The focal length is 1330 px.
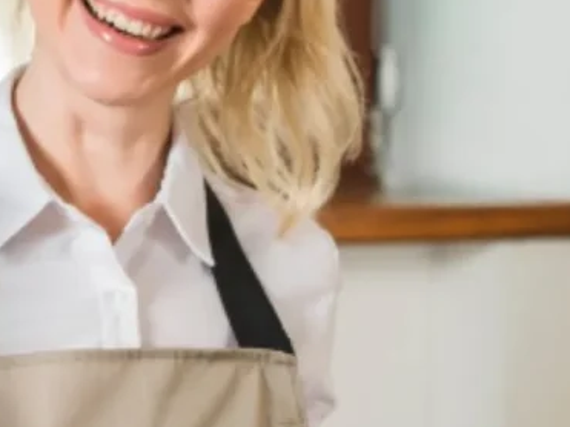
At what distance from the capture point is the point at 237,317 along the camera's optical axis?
2.90ft

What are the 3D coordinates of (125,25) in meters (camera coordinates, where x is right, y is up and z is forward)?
(-0.09, 0.11, 0.79)

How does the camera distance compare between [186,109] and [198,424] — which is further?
[186,109]

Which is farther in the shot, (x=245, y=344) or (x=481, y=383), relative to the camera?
(x=481, y=383)

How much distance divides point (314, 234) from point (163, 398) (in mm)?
243

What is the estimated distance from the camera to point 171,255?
2.93ft

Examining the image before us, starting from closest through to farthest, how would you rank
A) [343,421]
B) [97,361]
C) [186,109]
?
[97,361], [186,109], [343,421]

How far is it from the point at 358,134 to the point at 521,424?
1.06ft

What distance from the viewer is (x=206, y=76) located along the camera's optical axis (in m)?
1.01

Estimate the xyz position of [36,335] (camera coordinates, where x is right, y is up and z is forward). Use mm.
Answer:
(-153, -75, 819)

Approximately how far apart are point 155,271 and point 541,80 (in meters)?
0.55

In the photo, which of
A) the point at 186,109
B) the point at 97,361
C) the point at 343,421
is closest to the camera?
the point at 97,361

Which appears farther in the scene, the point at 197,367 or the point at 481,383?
the point at 481,383

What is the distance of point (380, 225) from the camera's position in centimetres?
112

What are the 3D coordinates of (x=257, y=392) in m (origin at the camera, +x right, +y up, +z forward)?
(-0.02, -0.11, 0.82)

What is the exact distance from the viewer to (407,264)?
1263mm

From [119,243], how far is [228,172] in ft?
0.61

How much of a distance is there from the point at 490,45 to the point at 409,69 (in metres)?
0.10

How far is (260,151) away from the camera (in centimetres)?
100

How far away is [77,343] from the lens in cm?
83

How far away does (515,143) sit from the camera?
1.31 meters

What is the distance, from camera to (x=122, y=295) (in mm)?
828

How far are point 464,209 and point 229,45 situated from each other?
32 centimetres
